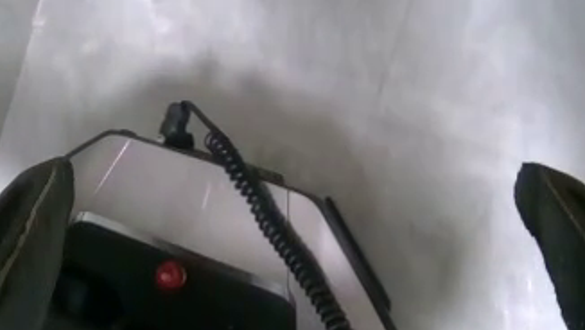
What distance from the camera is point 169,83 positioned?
877 mm

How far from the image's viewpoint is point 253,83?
825 mm

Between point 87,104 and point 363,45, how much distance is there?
44.4 centimetres

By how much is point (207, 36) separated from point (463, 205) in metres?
0.428

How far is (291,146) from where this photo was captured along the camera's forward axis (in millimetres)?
797

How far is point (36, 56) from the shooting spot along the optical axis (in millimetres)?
931

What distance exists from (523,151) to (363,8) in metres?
0.276

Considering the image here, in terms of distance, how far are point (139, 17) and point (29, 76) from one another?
0.699 ft

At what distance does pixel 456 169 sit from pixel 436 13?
0.201 meters

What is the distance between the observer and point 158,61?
0.880 metres

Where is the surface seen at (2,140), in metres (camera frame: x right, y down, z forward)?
(-0.470, -0.040, 0.925)

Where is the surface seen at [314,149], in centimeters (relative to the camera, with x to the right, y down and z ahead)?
(2.9, -2.0, 78.7)

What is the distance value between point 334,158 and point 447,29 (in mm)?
215

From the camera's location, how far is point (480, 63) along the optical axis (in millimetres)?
741

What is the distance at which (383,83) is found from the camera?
0.772 metres

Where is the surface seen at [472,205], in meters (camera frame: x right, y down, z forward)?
(0.218, 0.050, 0.722)

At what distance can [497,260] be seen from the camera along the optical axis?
710 millimetres

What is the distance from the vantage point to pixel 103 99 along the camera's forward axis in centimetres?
91.3
